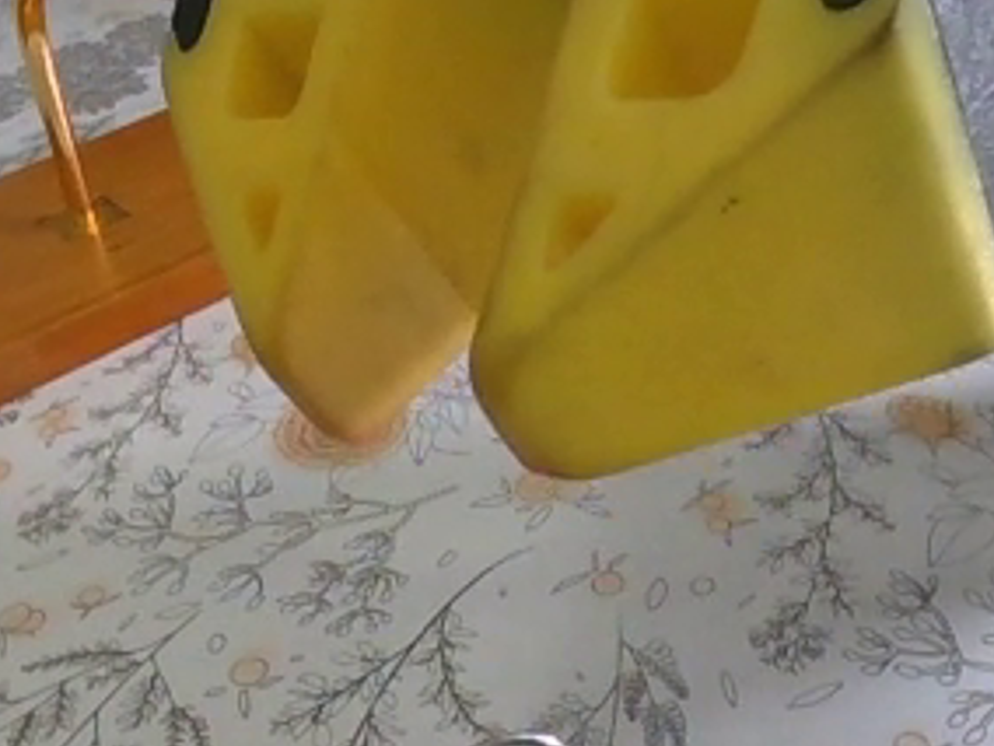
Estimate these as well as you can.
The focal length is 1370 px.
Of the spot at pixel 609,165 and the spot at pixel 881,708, the spot at pixel 609,165 is higher.
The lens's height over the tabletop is 23 centimeters.
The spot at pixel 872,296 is 18 centimeters above the tabletop.
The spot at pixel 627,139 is 19 centimeters above the tabletop.
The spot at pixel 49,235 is 2 centimeters above the tabletop.
